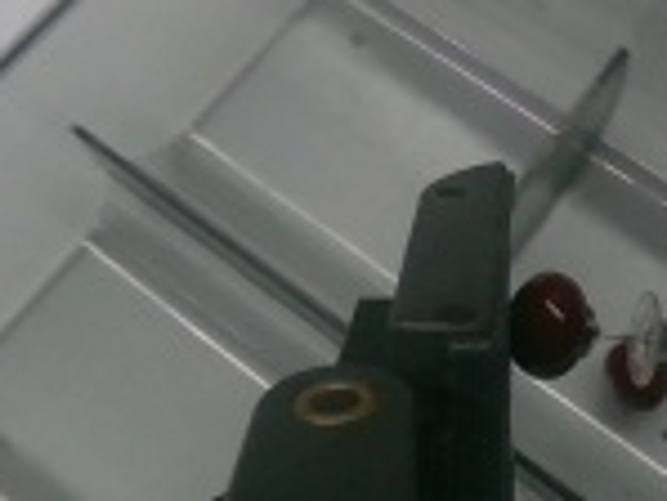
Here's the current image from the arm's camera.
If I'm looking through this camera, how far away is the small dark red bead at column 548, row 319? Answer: Looks like 0.085 metres.
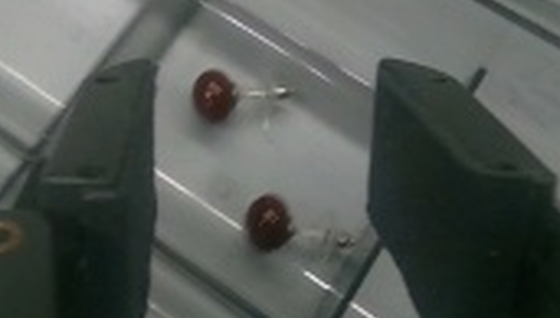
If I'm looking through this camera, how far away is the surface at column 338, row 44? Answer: Looks like 0.156 metres.
